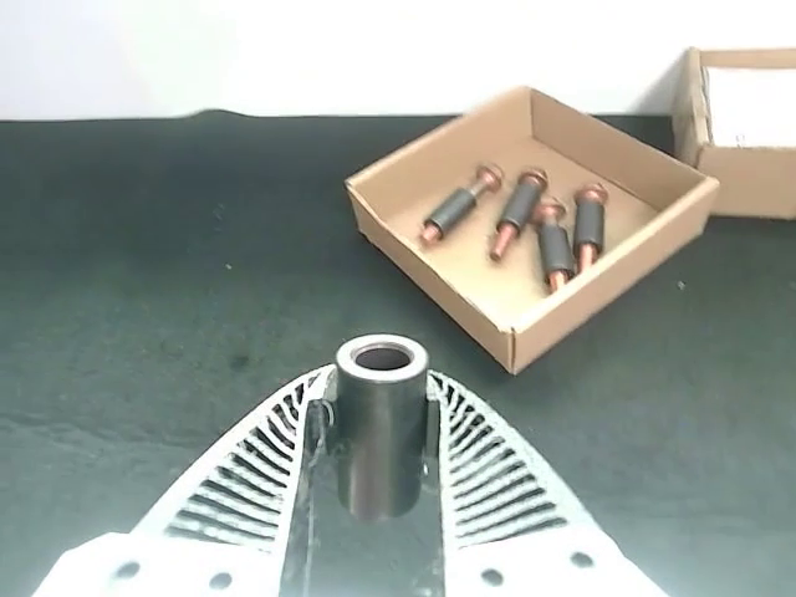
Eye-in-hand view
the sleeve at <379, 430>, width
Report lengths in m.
0.020 metres
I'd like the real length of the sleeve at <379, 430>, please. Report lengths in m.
0.043 metres
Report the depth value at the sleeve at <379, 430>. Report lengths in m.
0.119 metres
